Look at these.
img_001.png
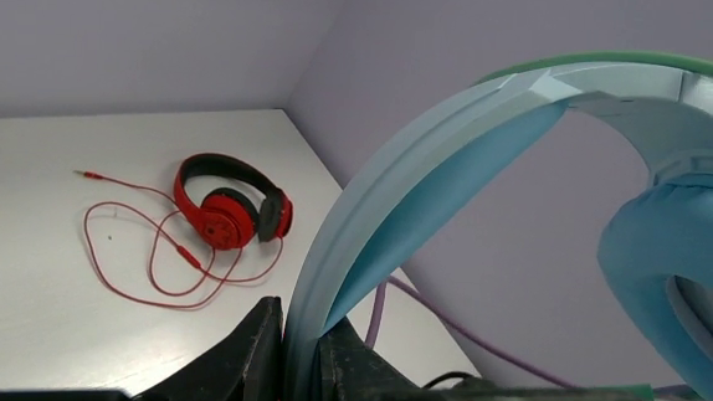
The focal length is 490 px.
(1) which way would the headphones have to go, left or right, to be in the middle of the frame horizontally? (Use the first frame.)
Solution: Right.
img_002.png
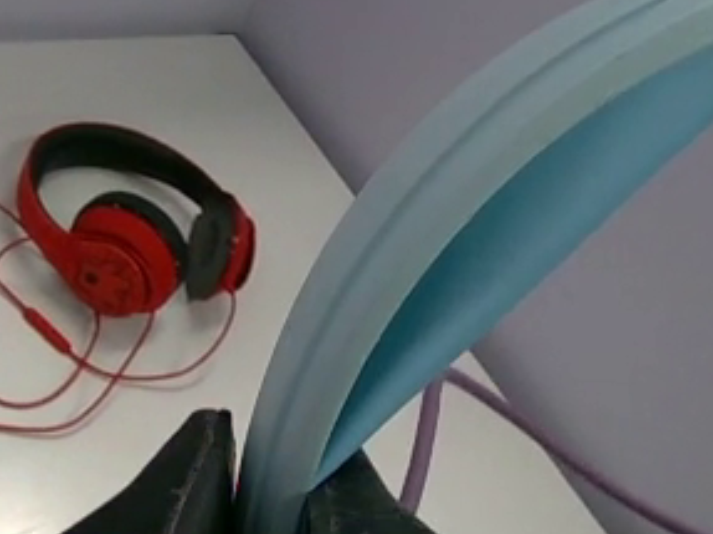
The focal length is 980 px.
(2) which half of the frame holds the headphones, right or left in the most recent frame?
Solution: Left.
